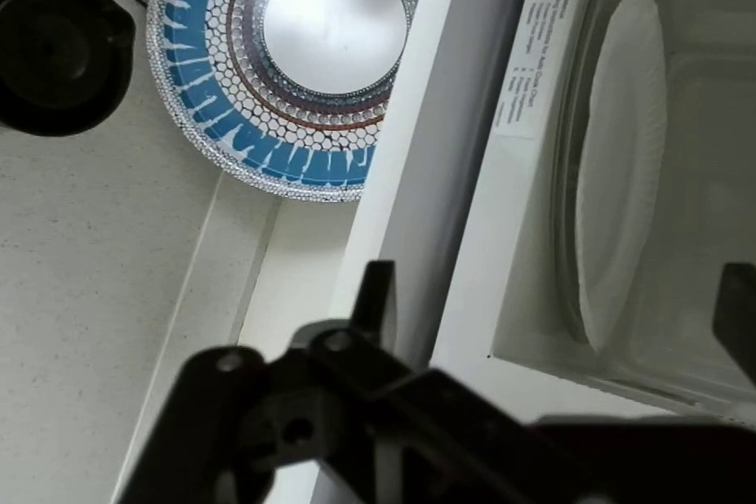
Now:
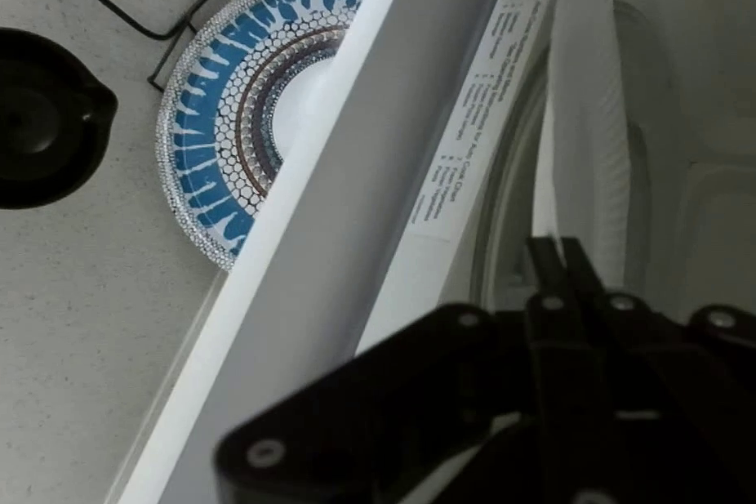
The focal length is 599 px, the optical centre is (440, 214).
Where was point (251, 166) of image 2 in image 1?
[249, 78]
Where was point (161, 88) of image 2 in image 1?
[144, 3]
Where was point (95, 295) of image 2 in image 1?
[111, 213]
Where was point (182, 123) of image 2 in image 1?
[171, 38]
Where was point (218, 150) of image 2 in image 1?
[213, 64]
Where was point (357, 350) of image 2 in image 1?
[465, 231]
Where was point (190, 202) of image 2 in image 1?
[195, 118]
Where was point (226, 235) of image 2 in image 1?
[235, 147]
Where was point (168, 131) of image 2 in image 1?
[159, 47]
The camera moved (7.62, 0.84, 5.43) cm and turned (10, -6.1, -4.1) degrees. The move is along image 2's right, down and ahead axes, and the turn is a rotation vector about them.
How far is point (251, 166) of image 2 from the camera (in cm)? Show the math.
Same point in image 1: (249, 78)
Lens distortion: small
Without the rotation = (249, 78) rotated by (-10, 6.1, 4.1) degrees = (327, 177)
Shift in x = 327 - 251 = 76 px
Pixels from centre = 327 - 440 = -113 px
Depth = (focal length * move right - pixels from centre * move ahead) / shift = (599 * 7.62 - (-113) * 5.43) / 76 = (4564.38 - (-613.59)) / 76 = 5177.97 / 76 = 68.1 cm
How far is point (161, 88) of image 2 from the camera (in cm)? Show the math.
Same point in image 1: (144, 3)
Lens distortion: small
Without the rotation = (144, 3) rotated by (-10, 6.1, 4.1) degrees = (242, 105)
Shift in x = 242 - 161 = 81 px
Pixels from centre = 242 - 440 = -198 px
Depth = (focal length * move right - pixels from centre * move ahead) / shift = (599 * 7.62 - (-198) * 5.43) / 81 = (4564.38 - (-1075.14)) / 81 = 5639.52 / 81 = 69.6 cm
